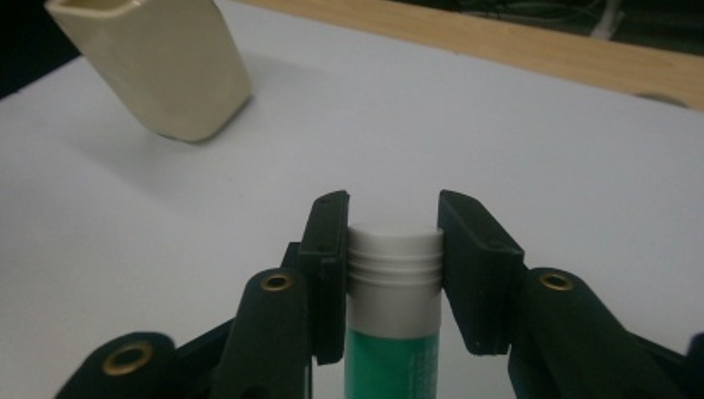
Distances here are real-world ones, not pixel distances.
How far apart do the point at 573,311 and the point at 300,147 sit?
237 mm

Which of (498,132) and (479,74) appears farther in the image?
(479,74)

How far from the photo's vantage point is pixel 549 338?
0.057 meters

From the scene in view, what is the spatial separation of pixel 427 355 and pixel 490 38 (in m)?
0.361

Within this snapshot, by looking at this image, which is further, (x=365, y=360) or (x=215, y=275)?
(x=215, y=275)

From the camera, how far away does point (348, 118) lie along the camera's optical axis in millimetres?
291

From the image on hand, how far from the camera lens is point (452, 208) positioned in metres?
0.088

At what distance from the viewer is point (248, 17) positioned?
1.451ft

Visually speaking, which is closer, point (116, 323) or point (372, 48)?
point (116, 323)

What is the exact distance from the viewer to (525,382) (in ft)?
0.214

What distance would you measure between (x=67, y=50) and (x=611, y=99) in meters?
1.092

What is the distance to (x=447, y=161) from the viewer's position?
0.247 meters

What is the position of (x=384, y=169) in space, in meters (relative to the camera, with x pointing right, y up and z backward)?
(0.022, 0.020, -0.251)

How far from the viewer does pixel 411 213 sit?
22.4 cm

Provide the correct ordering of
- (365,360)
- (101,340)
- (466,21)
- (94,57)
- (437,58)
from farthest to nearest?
(466,21) > (437,58) > (94,57) > (101,340) > (365,360)

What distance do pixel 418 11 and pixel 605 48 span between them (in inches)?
7.67

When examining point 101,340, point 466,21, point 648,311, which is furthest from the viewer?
point 466,21

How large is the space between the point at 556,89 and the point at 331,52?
20.3cm

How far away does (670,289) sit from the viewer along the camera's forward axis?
6.81 inches

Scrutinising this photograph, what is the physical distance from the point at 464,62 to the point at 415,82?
4.9cm

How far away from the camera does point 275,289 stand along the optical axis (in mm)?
67

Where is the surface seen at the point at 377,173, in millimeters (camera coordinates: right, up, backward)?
(17, 18, -249)

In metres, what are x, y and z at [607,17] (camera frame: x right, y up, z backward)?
(0.931, 0.662, -1.332)
